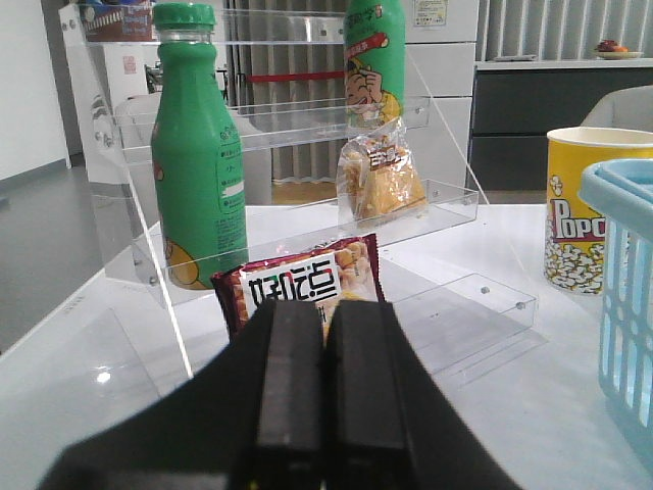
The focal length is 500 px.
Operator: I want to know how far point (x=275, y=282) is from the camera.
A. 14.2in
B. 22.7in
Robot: A
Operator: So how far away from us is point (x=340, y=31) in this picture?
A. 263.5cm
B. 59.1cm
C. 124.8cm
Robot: B
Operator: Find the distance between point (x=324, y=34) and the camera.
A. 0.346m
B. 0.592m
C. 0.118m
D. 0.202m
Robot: B
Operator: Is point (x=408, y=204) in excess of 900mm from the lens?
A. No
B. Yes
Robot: A
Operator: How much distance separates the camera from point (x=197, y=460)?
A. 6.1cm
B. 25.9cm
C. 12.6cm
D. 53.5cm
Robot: A
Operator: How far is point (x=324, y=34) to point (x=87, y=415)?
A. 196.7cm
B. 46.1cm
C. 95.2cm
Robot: B
